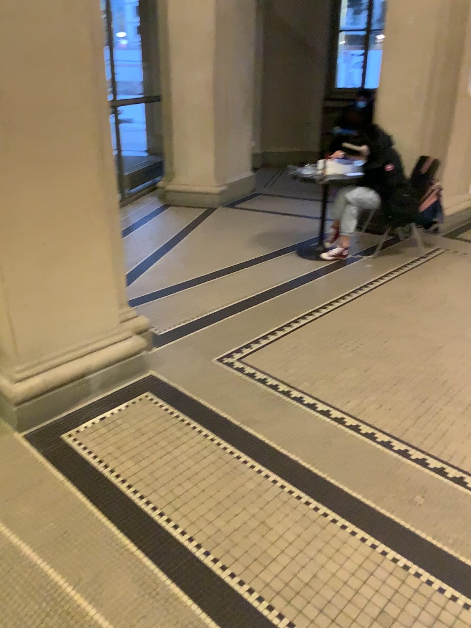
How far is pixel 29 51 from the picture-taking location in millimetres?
1965

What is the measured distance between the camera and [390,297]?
3.77 m

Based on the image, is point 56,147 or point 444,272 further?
point 444,272

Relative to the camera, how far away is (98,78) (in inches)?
87.8

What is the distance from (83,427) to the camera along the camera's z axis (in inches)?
92.7

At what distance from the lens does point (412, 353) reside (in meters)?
3.02

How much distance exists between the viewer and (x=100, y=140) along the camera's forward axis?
91.4 inches

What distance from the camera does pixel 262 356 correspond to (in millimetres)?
2977

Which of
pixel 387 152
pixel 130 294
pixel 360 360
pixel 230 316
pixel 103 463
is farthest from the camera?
pixel 387 152

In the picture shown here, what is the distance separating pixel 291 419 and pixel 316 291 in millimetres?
1586

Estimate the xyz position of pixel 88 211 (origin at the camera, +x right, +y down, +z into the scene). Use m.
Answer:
(-0.66, -0.44, 2.37)

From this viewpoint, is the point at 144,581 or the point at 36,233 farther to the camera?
the point at 36,233

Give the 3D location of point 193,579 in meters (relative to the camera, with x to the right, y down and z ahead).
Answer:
(-0.13, 0.86, 1.65)

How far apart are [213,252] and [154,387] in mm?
2200

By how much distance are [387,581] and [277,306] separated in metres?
2.14

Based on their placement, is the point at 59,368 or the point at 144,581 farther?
the point at 59,368

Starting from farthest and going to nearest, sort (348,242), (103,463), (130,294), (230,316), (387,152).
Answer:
(348,242) > (387,152) > (130,294) > (230,316) > (103,463)

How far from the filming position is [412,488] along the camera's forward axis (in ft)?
6.64

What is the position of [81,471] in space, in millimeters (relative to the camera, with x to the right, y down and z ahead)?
(-619, 660, 2096)

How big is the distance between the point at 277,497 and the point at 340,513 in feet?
0.79

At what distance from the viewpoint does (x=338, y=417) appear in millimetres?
2451

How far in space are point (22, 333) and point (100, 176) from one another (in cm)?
79

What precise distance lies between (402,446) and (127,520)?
119cm
